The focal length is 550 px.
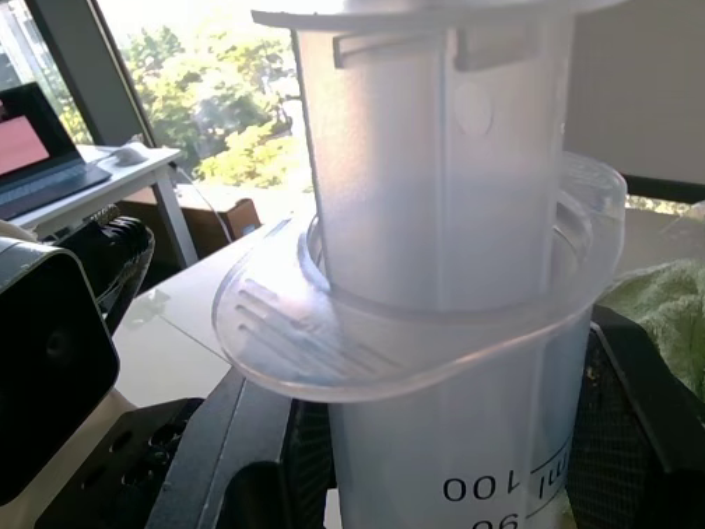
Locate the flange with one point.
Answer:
(417,335)

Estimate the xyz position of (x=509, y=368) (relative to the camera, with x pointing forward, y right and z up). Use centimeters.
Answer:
(6.0, 1.8, -1.2)

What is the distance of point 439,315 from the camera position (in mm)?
62

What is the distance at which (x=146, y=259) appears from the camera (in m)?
0.16

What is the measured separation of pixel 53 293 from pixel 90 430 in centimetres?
3.7

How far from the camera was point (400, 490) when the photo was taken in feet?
0.23

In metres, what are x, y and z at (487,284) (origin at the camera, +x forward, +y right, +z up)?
(0.061, 0.015, -0.002)

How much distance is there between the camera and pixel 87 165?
110.1 cm

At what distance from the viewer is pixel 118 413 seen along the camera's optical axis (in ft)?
0.46

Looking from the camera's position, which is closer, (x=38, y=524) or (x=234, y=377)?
(x=234, y=377)

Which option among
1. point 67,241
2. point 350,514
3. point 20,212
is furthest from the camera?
point 20,212

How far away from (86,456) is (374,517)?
0.08 m

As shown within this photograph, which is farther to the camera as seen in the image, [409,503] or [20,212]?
[20,212]

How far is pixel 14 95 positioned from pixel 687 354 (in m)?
1.19

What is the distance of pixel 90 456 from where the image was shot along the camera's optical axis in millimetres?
127

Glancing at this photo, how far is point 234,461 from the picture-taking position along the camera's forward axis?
60 mm

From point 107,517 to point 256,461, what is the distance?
7.0cm

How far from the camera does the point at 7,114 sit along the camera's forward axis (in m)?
1.07
